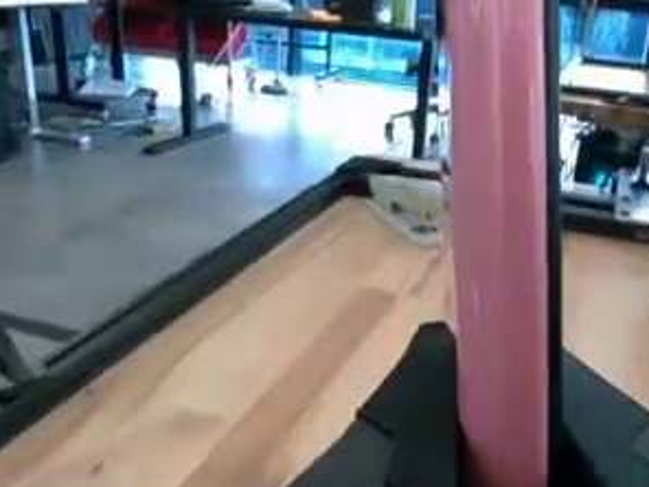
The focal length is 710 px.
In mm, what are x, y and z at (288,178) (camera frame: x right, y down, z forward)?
(-148, -286, 3209)

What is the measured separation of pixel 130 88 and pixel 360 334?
12.127 ft

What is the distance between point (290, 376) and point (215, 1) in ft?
10.784

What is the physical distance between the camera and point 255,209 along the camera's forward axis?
2853 mm

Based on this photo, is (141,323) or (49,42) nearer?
(141,323)

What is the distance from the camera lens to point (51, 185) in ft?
10.166

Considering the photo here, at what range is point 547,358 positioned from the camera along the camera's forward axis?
2.68 inches

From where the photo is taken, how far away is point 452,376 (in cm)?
8.4

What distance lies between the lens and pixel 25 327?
201.6 cm

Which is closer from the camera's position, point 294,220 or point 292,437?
point 292,437

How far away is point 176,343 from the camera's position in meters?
0.474

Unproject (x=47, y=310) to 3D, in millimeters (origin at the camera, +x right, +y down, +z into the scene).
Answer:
(-759, 186, 2098)

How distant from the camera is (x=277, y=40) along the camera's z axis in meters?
4.220

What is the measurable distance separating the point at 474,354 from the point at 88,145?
12.322 feet

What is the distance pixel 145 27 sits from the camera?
392.9 centimetres

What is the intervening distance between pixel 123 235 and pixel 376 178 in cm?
202.5

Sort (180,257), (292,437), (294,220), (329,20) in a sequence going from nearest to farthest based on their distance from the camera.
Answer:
(292,437)
(294,220)
(180,257)
(329,20)

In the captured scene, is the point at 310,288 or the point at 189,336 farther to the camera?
the point at 310,288

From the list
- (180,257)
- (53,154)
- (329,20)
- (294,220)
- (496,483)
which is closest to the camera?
(496,483)

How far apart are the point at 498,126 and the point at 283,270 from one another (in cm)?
51.2

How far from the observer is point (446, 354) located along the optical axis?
0.300 feet

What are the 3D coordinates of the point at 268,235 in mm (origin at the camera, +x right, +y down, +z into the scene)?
(-45, -6, 616)

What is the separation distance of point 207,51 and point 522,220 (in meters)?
4.072
